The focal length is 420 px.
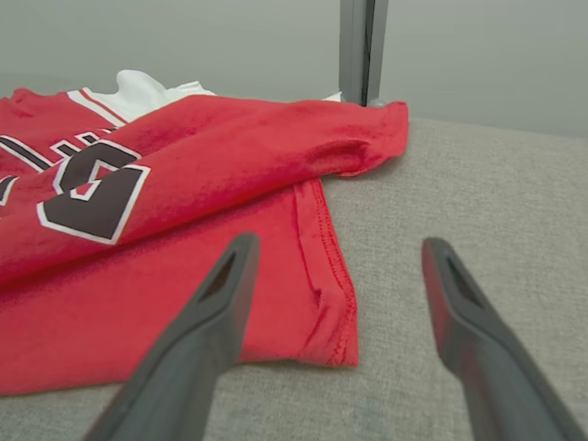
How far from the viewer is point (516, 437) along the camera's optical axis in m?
0.06

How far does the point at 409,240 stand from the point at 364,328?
0.203ft

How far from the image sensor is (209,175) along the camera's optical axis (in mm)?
219

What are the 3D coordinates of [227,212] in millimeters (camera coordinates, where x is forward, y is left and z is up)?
(229, 35, 4)

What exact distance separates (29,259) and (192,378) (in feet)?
0.49

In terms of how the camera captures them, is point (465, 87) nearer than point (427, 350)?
No

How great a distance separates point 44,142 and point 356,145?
18.6 centimetres

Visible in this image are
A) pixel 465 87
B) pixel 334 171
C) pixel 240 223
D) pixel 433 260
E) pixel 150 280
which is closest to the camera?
pixel 433 260

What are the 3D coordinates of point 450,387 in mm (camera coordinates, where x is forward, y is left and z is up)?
(154, -61, -65)

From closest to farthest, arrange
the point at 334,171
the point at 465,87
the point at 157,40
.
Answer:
1. the point at 334,171
2. the point at 465,87
3. the point at 157,40

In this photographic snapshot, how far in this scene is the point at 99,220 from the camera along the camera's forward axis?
199 millimetres

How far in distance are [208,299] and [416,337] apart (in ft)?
0.37

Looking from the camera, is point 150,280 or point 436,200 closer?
point 150,280

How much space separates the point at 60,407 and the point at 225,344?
0.11 metres

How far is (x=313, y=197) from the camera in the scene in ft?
0.75

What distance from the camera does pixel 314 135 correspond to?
25.2 cm

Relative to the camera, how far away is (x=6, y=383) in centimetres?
16.4

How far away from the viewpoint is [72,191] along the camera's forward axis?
8.12 inches

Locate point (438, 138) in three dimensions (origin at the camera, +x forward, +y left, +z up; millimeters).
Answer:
(309, -111, 63)

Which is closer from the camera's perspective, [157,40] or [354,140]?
[354,140]

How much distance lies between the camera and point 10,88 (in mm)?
409

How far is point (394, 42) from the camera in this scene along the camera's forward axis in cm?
56.3

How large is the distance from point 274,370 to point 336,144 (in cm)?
13.8
